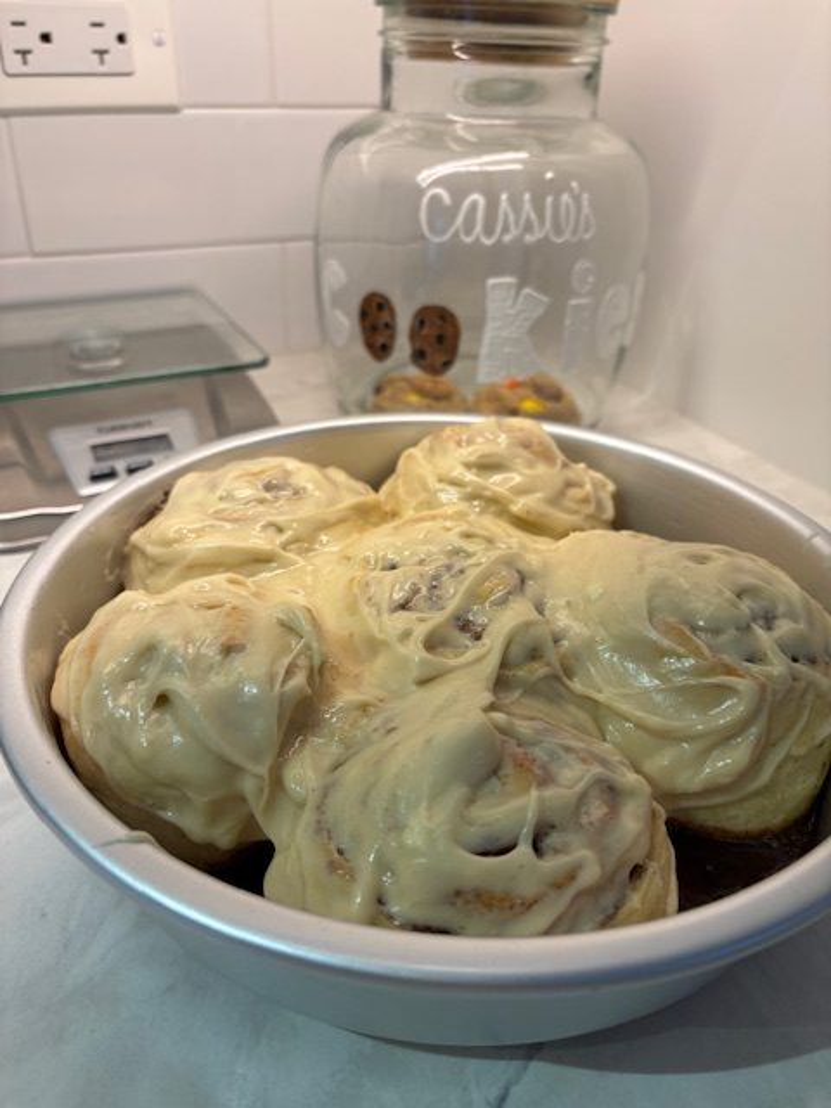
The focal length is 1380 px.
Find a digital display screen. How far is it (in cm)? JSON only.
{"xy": [130, 447], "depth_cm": 73.5}
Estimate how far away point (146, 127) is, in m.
0.82
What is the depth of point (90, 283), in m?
0.85
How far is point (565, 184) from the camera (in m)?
0.74
